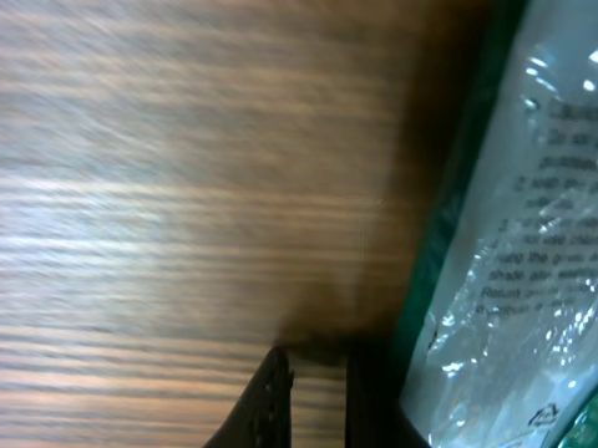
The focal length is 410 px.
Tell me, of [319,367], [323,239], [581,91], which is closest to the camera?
[581,91]

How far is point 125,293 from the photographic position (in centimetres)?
8.6

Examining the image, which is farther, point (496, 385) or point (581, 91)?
point (496, 385)

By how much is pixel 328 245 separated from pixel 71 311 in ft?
0.186

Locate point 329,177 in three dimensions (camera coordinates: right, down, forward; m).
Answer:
(0.006, -0.008, 0.072)

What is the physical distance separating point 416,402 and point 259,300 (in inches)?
1.87

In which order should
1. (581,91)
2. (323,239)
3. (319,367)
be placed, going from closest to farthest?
1. (581,91)
2. (323,239)
3. (319,367)

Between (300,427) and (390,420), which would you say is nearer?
(390,420)

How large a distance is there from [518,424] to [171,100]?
11.1cm

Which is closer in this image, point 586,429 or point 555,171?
point 555,171

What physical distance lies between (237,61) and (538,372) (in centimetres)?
9.1

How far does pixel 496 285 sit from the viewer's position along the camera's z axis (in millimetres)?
77

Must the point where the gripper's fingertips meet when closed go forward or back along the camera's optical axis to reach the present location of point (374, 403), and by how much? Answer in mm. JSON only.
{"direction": "back", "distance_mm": 27}

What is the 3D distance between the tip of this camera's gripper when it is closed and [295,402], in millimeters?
18

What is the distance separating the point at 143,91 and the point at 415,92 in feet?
0.141

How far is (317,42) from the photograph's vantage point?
61mm

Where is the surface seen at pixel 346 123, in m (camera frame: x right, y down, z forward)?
(0.008, -0.017, 0.067)

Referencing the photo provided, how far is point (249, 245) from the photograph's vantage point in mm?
80

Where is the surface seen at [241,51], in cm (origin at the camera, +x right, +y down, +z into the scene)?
(-0.9, -2.6, 6.1)

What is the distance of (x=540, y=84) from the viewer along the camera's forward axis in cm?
5.9

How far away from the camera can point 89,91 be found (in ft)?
0.210

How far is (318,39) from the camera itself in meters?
0.060

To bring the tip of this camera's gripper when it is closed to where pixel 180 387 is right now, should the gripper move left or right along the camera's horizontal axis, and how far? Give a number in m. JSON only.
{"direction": "left", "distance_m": 0.034}

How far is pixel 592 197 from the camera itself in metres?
0.067

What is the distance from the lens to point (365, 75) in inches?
2.48

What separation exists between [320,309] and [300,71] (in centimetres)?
5.0

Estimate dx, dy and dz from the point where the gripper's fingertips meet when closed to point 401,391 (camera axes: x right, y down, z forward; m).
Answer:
(0.021, 0.007, 0.002)
